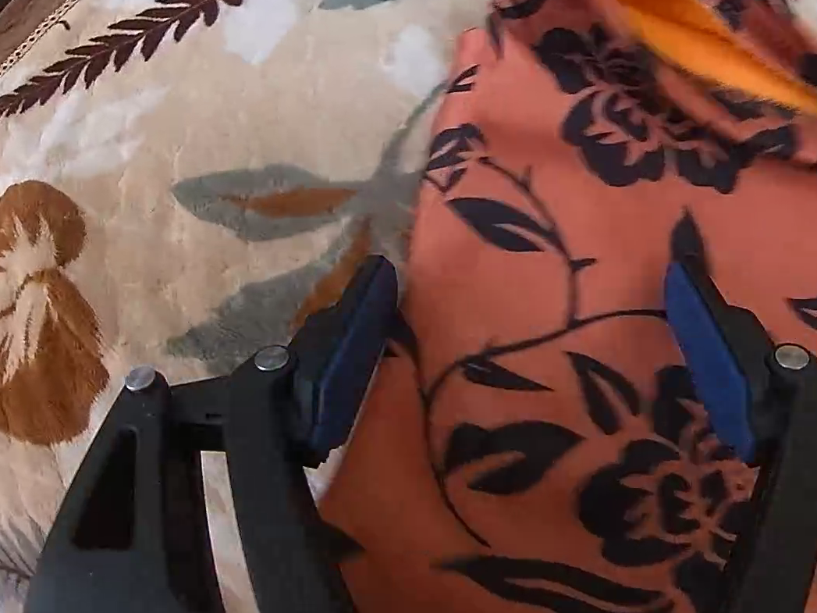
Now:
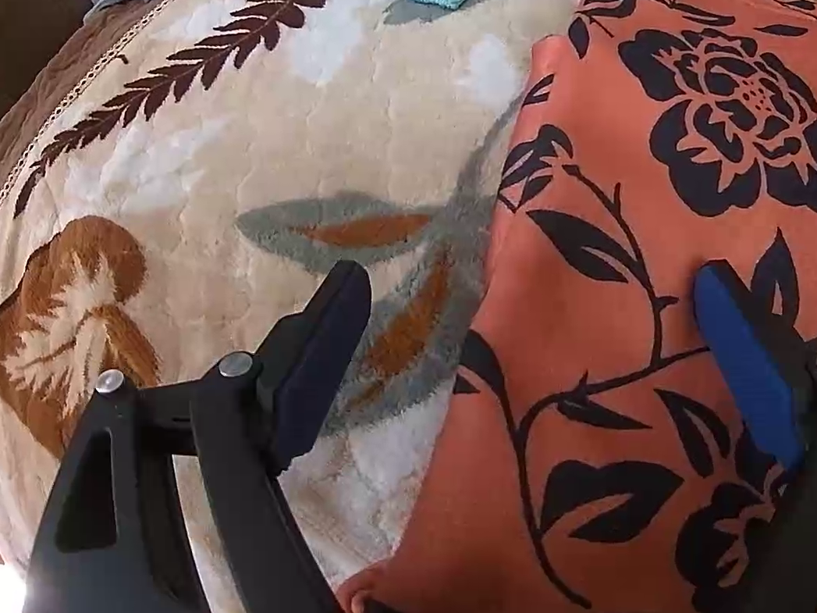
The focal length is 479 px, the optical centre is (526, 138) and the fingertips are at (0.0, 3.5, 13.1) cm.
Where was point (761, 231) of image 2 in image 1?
[668, 206]
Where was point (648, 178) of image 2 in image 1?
[559, 158]
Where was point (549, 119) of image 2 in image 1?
[473, 107]
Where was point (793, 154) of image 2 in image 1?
[699, 140]
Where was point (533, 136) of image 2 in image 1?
[459, 123]
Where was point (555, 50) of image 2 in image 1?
[478, 43]
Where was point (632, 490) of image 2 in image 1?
[521, 448]
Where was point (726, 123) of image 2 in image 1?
[634, 109]
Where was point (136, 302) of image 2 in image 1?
[76, 266]
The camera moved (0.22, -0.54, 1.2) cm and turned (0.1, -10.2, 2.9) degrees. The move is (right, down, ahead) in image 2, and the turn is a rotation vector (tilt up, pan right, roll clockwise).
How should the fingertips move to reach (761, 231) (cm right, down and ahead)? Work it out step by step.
Same point in image 1: (668, 206)
Lens distortion: too large to triangulate
Estimated depth ≈ 11.6 cm
Right of the camera ≈ 6.3 cm
Down from the camera ≈ 2.5 cm
From the fingertips = (right, down, depth) − fingertips = (6.3, 2.5, 11.6) − (0.0, 3.5, 13.1) = (6.3, -1.0, -1.5) cm
Between the fingers? no
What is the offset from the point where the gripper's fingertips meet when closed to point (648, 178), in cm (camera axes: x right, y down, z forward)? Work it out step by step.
Same point in image 1: (559, 158)
Lens distortion: small
Corrected for the turn = (559, 158) rotated by (-0.1, 10.2, -2.9) degrees = (648, 155)
Parallax in y = 155 − 178 = -23 px
Pixels from centre = 155 − 138 = 17 px
Depth = (focal length × move down − pixels from centre × move ahead) ÷ parallax = (479 × (-0.54) − 17 × 1.2) ÷ (-23) = (-258.66 − 20.4) ÷ (-23) = -279.06 ÷ (-23) = 12.1 cm
Right of the camera = (x − centre x) × depth ÷ focal length = (648 − 526) × 12.1 ÷ 479 = 3.1 cm
Down from the camera = (y − centre y) × depth ÷ focal length = (178 − 138) × 12.1 ÷ 479 = 1.0 cm
From the fingertips = (right, down, depth) − fingertips = (3.1, 1.0, 12.1) − (0.0, 3.5, 13.1) = (3.1, -2.5, -1.0) cm
Between the fingers? no
